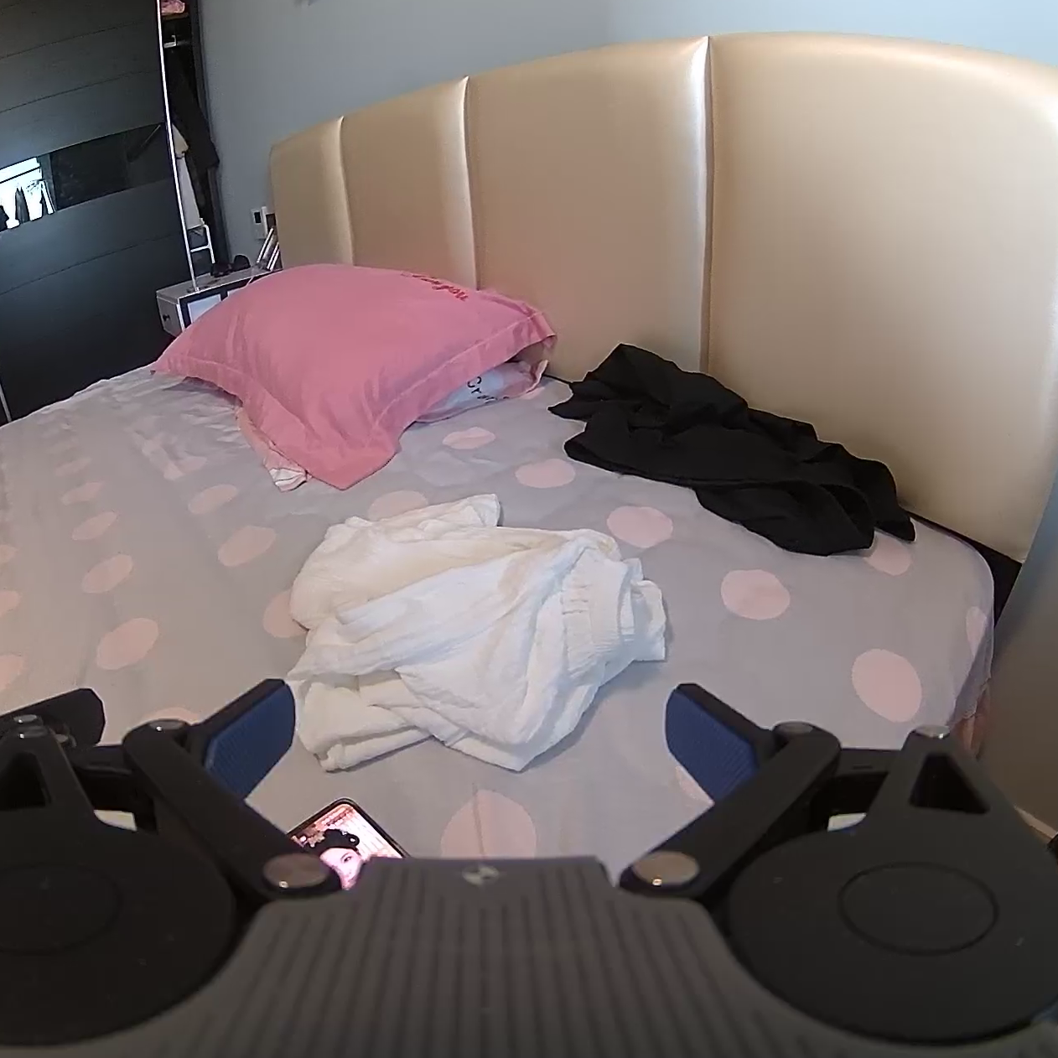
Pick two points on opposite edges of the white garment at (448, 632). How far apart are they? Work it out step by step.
Real size ≈ 28.5 cm
Edges: (309, 632), (664, 632)
Size in the image = 664 − 309 = 355 px
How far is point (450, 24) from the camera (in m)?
0.95
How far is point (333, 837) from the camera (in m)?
0.36
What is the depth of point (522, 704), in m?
0.42
